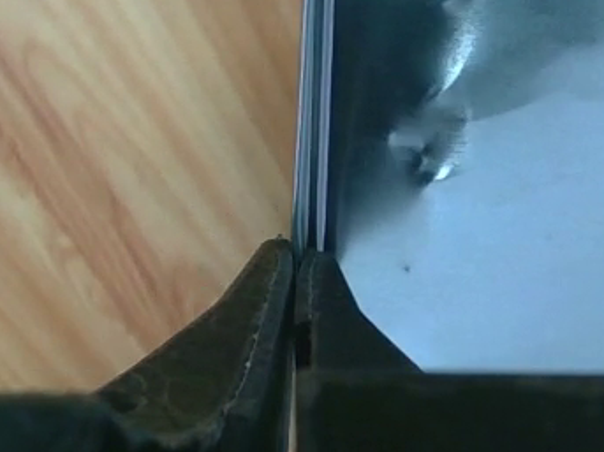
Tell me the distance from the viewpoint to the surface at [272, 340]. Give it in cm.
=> 9.8 cm, roughly.
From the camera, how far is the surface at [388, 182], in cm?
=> The surface at [388, 182] sits about 14.9 cm away.
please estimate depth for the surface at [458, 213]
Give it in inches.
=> The depth is 6.1 in.
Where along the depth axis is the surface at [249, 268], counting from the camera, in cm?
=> I'd say 12.9 cm.
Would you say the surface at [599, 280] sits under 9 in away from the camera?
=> yep
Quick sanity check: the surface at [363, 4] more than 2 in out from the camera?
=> yep
